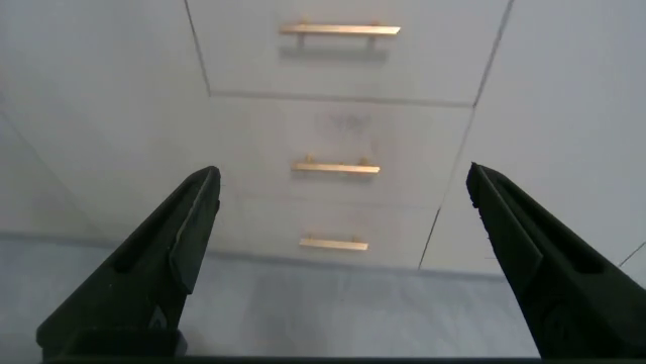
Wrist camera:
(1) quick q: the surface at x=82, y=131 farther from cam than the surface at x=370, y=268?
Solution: No.
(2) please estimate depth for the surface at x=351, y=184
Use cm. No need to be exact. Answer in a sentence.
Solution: From the lens, the surface at x=351, y=184 is about 63 centimeters away.
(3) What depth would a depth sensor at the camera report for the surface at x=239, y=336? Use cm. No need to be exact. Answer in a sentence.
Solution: By my estimate, the surface at x=239, y=336 is 74 centimeters from the camera.
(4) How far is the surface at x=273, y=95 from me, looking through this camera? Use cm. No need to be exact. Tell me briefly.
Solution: The depth at the surface at x=273, y=95 is 51 centimeters.
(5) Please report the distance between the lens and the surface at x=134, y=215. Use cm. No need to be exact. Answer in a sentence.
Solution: Looking through the camera, the surface at x=134, y=215 is about 76 centimeters away.
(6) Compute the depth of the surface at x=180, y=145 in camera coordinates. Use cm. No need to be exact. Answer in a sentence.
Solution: Looking through the camera, the surface at x=180, y=145 is about 58 centimeters away.
